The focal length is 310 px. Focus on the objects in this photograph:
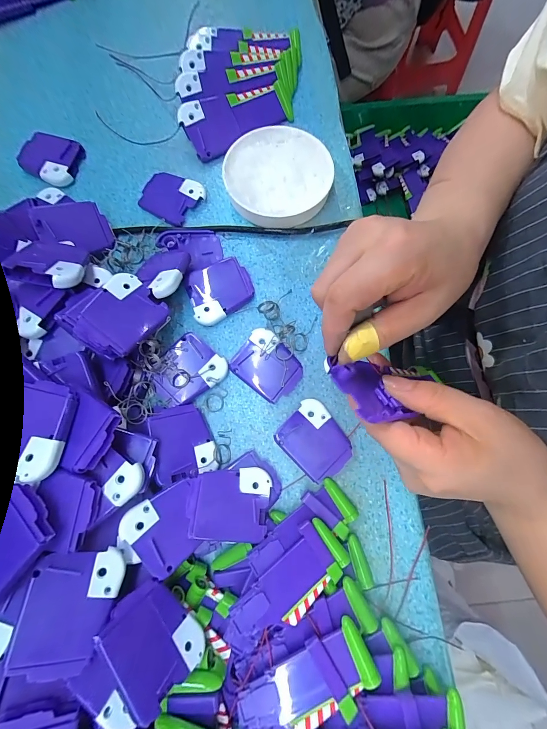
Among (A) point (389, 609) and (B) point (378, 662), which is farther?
(A) point (389, 609)

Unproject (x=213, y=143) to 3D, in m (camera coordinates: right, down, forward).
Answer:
(-0.063, -0.229, 0.323)

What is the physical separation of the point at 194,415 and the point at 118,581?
0.405ft

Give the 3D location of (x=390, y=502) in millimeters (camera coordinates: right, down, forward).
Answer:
(100, 118, 265)

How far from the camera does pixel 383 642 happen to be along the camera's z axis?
0.734ft

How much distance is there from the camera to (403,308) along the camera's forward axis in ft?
0.588

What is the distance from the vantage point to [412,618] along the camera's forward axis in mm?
246

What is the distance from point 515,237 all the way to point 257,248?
0.213 meters

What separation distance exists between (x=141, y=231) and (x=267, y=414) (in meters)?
0.227

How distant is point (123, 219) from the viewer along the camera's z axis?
328 mm

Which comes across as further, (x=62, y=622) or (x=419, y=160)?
(x=419, y=160)

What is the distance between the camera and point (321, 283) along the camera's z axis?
0.598 ft

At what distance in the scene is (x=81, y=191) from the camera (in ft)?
1.089

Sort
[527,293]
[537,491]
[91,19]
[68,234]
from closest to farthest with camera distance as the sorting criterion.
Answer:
[537,491] → [527,293] → [68,234] → [91,19]

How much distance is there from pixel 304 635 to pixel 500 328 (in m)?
0.266

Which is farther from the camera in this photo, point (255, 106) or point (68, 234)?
point (255, 106)

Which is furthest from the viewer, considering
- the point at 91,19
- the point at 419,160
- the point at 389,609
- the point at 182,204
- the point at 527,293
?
the point at 419,160

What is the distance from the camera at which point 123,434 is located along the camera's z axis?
24.5 centimetres

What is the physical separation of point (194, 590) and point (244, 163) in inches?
15.03

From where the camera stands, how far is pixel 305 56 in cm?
36.4

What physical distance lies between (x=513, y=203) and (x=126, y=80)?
0.432 m

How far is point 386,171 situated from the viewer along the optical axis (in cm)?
61.0

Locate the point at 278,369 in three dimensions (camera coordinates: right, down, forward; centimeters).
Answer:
(0.5, 0.4, 28.5)
